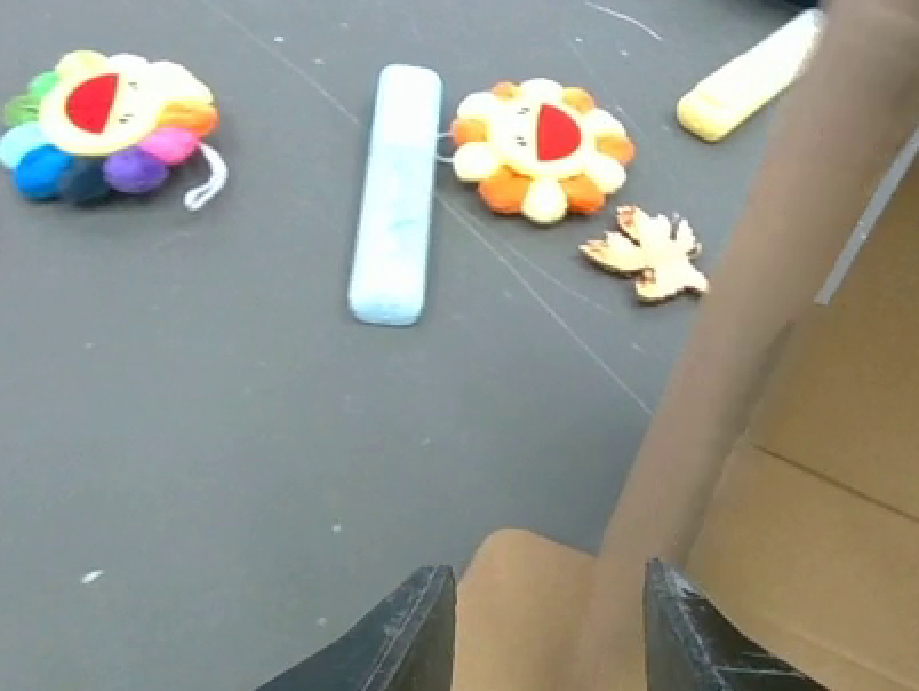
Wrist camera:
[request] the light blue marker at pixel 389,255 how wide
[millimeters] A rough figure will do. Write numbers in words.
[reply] Twenty-three millimetres.
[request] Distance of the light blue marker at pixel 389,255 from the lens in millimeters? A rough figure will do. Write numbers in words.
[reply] Two hundred eighty-nine millimetres.
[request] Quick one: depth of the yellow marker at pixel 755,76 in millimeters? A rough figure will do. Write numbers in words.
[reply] Three hundred eighty-one millimetres.
